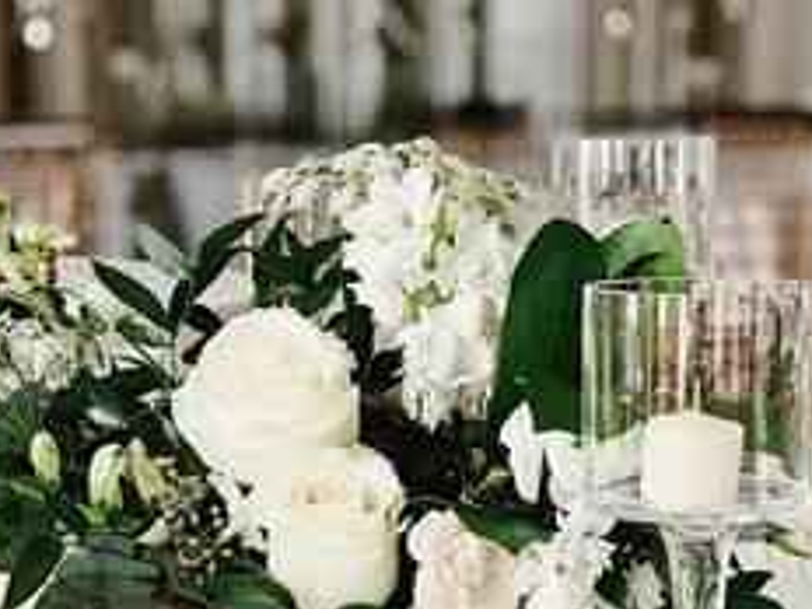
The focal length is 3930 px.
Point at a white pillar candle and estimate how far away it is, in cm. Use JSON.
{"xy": [691, 463], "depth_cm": 164.5}
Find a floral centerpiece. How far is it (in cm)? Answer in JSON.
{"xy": [267, 498], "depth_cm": 180.3}
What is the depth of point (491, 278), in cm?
183.8
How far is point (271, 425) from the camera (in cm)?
179.5
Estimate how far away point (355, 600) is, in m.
1.807
